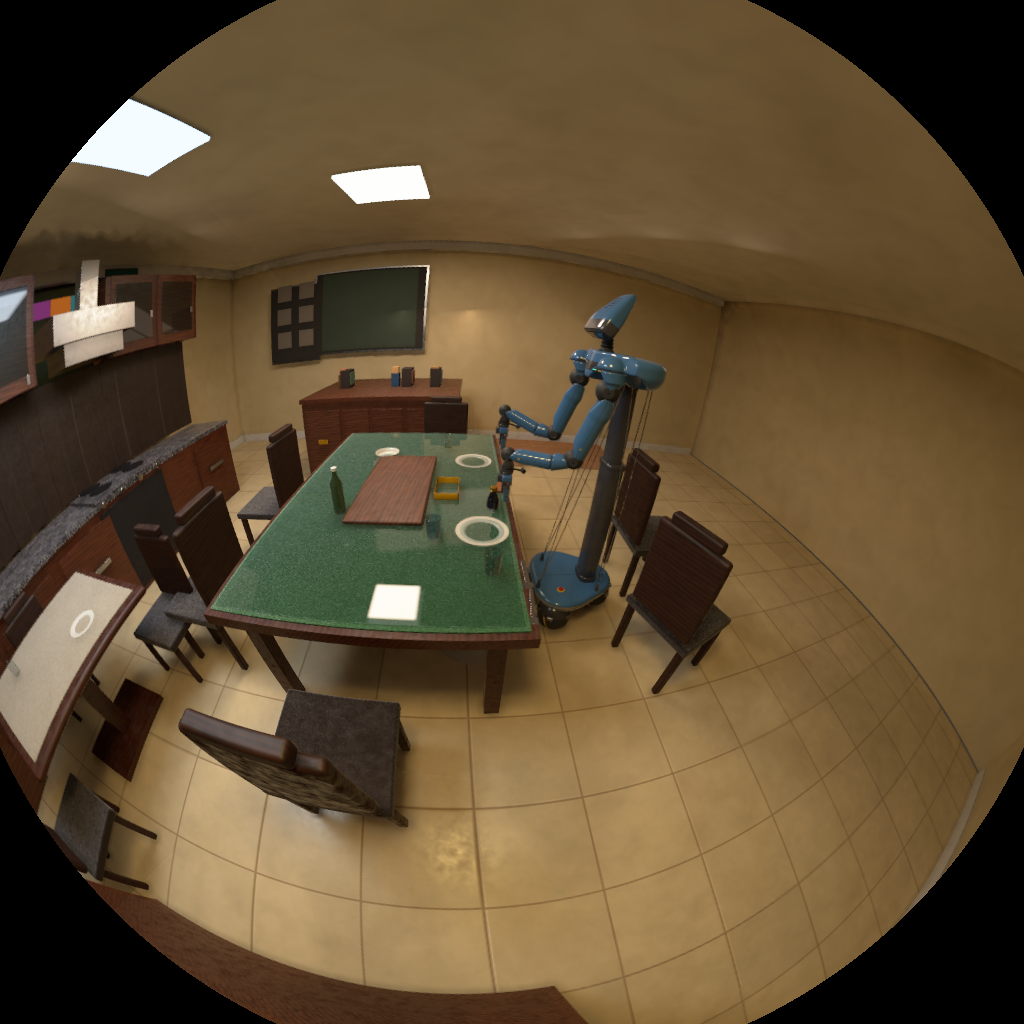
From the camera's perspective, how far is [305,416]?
323.5 centimetres

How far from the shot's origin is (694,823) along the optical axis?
3.175ft

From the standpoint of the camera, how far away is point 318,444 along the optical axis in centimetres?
342.4

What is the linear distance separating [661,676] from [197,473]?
4398 millimetres

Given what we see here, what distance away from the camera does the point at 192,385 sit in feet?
10.312

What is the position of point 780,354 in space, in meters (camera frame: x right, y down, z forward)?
(3.931, -2.306, 3.499)

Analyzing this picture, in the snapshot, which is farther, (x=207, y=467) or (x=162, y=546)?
(x=207, y=467)

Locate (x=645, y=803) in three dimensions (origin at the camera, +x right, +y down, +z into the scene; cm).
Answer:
(63.7, 139.2, 111.0)

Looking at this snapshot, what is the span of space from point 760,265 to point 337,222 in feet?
15.349

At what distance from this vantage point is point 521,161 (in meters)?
1.479

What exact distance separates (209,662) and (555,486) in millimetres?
3810

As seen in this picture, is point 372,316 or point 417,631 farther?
point 372,316

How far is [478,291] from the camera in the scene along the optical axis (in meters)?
4.221

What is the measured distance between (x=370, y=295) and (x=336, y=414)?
7.015ft

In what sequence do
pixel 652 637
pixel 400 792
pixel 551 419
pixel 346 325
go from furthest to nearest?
pixel 551 419
pixel 346 325
pixel 652 637
pixel 400 792

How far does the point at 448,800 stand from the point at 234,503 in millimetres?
3746

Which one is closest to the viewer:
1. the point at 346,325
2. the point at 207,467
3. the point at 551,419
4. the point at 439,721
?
the point at 439,721

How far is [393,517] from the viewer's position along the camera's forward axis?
1.612m

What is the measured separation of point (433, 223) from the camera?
9.568ft

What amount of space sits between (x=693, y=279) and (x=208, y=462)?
683.6 cm

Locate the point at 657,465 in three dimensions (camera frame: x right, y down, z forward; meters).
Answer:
(0.910, -0.291, 1.980)

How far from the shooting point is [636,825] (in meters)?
1.012

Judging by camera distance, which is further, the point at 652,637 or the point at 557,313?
the point at 557,313
